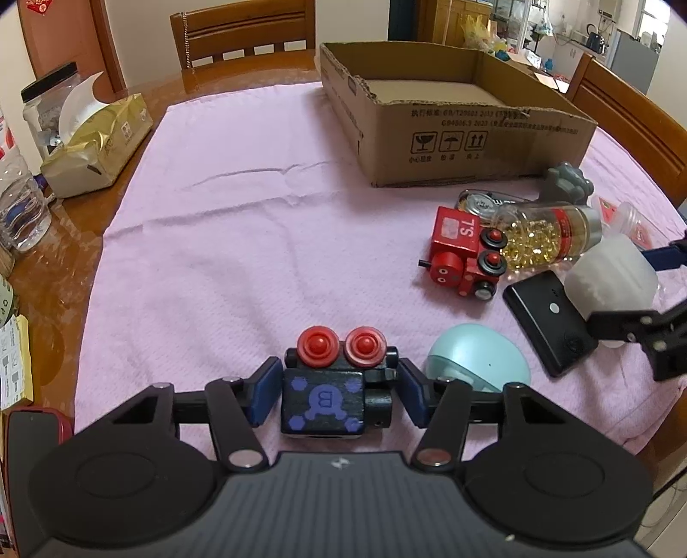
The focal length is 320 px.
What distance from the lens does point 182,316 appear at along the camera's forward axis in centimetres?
17.6

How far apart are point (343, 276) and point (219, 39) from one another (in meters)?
0.809

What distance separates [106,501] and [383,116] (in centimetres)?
22.5

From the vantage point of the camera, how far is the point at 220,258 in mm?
201

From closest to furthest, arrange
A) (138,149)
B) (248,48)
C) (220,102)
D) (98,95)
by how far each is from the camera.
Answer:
(138,149) → (220,102) → (248,48) → (98,95)

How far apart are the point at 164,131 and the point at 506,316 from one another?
40.4 cm

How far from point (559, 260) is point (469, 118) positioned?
0.120 m

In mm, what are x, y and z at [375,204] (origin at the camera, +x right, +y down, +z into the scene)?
(27, -62, 230)

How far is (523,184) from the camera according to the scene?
25.5cm

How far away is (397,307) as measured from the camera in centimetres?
18.2

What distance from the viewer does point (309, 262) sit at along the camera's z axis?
20.0 centimetres

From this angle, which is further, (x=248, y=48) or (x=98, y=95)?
(x=98, y=95)

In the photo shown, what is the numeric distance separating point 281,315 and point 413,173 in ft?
0.489

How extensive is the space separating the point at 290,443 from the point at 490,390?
9.8cm

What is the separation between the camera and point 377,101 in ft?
0.597

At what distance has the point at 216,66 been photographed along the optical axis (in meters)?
0.474

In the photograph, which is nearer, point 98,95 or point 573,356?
point 573,356

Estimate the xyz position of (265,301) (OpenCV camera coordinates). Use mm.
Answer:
(-43, 8, 183)

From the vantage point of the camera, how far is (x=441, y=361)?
144mm

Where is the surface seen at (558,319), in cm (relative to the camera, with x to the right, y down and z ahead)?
(13.8, 2.0, 16.7)

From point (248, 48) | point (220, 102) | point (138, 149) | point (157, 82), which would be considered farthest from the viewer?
point (248, 48)

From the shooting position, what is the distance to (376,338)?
13.7 centimetres

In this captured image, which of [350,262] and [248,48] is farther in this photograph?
[248,48]
